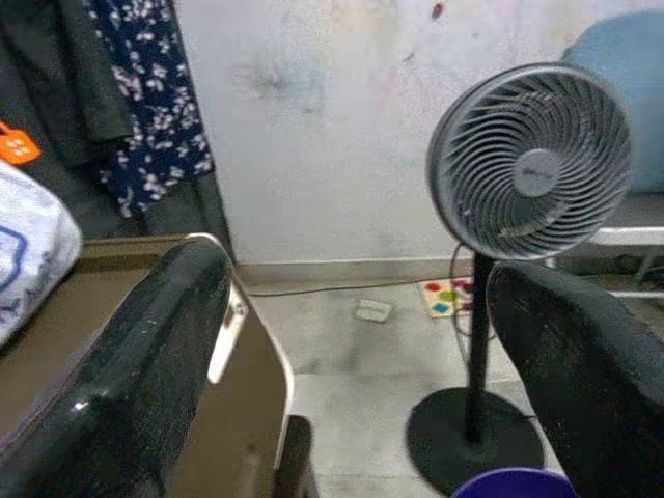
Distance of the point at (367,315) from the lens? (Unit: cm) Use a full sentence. The estimated depth of the point at (367,315) from the camera is 132.4 cm.
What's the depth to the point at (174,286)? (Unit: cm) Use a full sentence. The camera sees the point at (174,286) at a depth of 7.4 cm.
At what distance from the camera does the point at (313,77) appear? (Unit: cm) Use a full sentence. Relative to the camera, the point at (313,77) sits at a depth of 124.5 cm.
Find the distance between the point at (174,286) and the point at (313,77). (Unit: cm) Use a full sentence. As the crow flies, the point at (174,286) to the point at (313,77) is 128.0 cm.
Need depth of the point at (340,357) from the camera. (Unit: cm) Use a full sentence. The distance between the camera and the point at (340,357) comes out to 119.0 cm.
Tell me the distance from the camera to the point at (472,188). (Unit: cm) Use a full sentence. The point at (472,188) has a depth from the camera of 56.3 cm.
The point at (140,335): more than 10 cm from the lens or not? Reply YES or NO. NO
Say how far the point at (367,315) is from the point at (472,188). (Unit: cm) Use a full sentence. The distance of the point at (367,315) from the point at (472,188) is about 81.8 cm.
